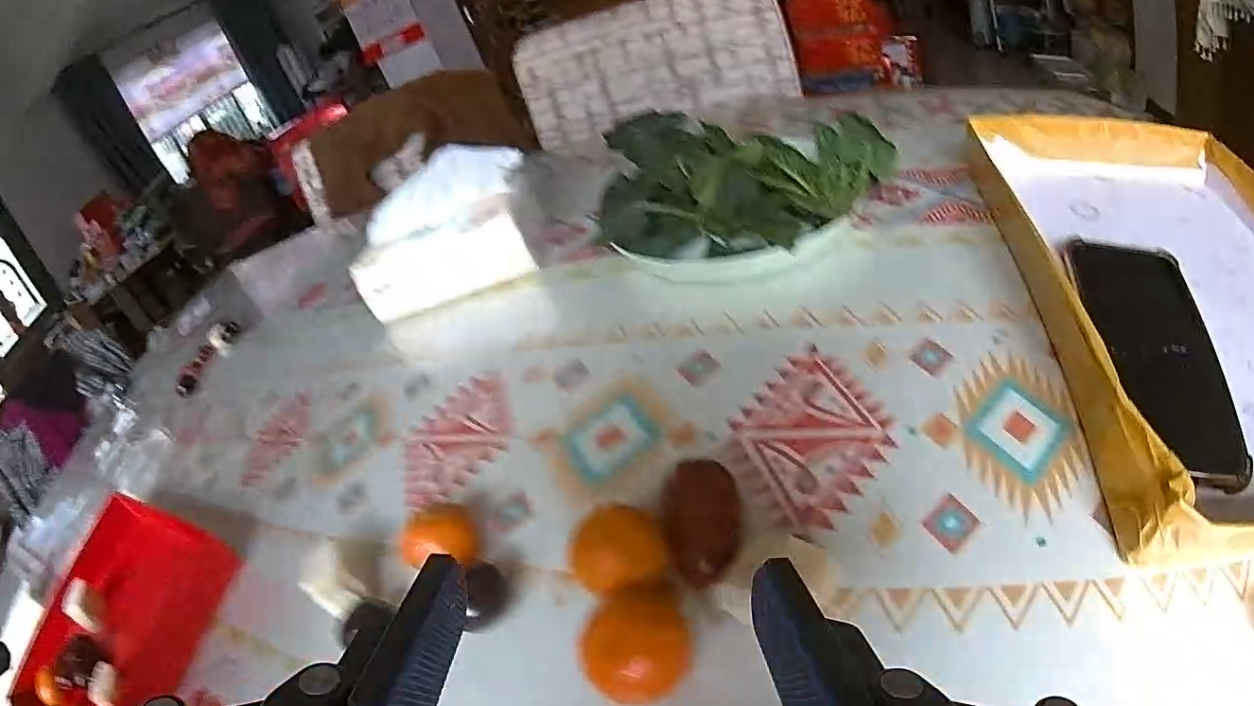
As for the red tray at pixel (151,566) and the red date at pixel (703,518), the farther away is the red tray.
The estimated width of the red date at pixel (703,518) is 1.2 in.
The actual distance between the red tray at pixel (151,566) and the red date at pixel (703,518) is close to 16.3 in.
